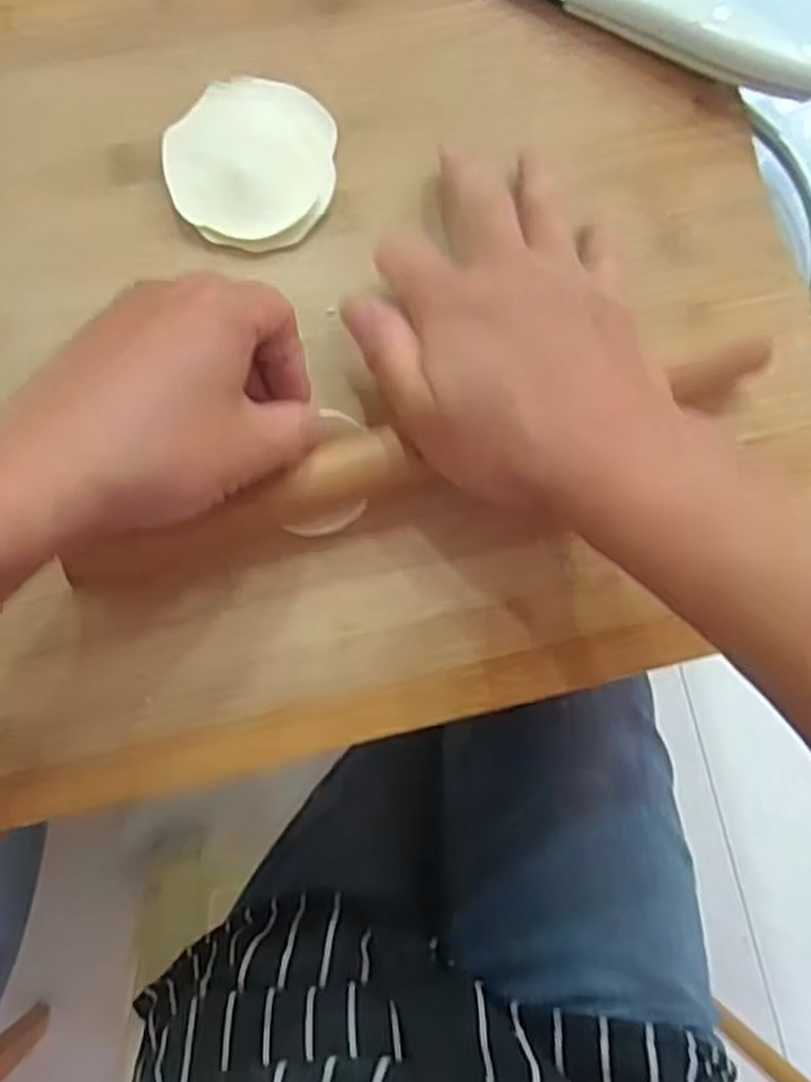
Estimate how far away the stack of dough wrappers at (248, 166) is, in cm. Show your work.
Edge pixels: (161, 164), (336, 164)
Physical span: about 7.9 cm
Apparent span = 336 - 161 = 175 px
Focal length: about 780 px
Distance from the camera = focal length * physical span / apparent span = 780 * 7.9 / 175 = 35.2 cm
